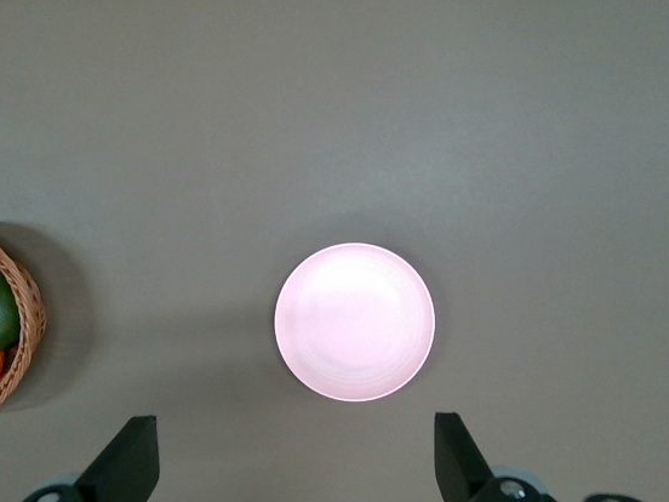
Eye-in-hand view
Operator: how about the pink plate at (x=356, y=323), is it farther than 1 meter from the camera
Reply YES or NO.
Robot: NO
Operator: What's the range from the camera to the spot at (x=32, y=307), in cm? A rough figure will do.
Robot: 55 centimeters from the camera.
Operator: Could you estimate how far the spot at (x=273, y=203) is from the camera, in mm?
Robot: Approximately 597 millimeters.
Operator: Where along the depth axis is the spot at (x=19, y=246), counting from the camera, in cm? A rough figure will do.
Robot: About 61 centimeters.
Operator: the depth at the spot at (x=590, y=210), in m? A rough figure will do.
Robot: Maybe 0.59 meters.
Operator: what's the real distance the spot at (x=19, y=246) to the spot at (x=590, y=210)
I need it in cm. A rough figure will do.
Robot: Around 74 centimeters, point to point.
